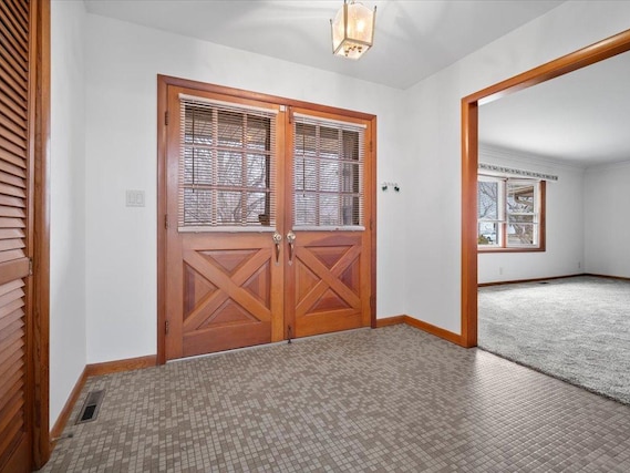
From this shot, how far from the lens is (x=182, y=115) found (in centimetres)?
249

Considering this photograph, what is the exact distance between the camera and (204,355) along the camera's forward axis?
2557 mm

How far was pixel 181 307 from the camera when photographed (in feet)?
8.14

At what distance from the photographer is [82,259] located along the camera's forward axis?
6.97 feet

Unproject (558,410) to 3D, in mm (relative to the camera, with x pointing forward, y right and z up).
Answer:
(1815, 1403, -1002)

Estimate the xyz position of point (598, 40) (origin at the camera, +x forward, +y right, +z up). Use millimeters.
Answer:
(1945, 1748, 1209)

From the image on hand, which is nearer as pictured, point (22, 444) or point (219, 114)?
point (22, 444)

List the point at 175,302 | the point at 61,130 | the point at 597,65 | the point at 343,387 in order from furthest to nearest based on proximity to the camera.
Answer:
the point at 597,65 → the point at 175,302 → the point at 343,387 → the point at 61,130

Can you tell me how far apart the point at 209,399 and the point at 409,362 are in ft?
4.83

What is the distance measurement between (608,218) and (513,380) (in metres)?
7.39

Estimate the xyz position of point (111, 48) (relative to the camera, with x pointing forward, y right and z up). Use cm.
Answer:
(229, -148, 137)

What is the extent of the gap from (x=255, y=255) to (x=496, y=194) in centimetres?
568

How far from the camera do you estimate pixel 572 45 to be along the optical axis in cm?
207

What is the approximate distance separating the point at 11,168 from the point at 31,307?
0.57 meters

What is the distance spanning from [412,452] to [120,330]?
2094mm

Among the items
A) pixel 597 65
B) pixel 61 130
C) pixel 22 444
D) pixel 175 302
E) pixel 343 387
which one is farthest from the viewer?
pixel 597 65

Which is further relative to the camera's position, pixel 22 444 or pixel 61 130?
pixel 61 130

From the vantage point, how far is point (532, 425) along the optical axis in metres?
1.67

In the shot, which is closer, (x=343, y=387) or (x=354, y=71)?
(x=343, y=387)

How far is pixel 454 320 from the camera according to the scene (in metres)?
2.91

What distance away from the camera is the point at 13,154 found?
1.18 meters

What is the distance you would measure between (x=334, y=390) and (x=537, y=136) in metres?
5.49

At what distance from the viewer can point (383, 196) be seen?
3371 millimetres
